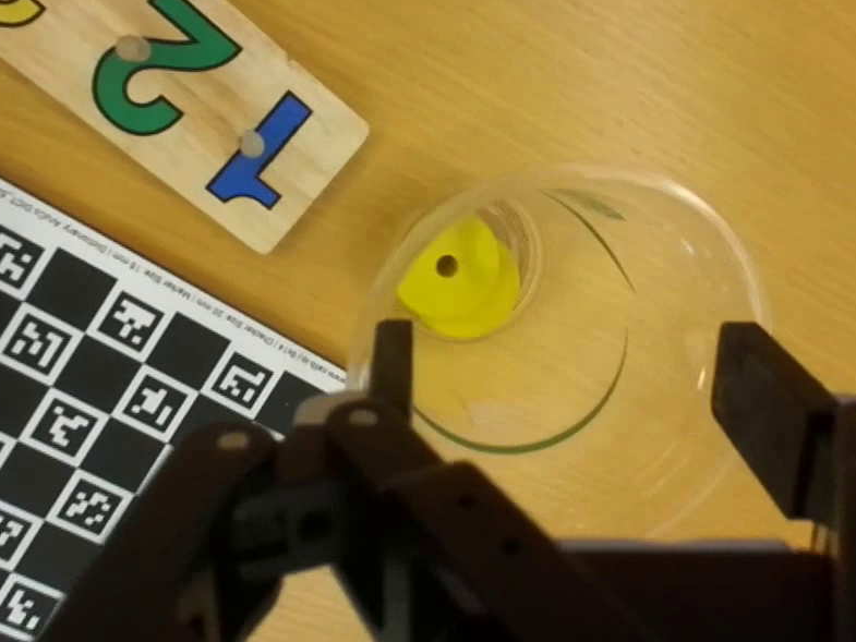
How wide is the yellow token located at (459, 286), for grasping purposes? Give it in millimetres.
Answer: ~39 millimetres.
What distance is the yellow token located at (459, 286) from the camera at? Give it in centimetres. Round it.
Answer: ~27 centimetres.
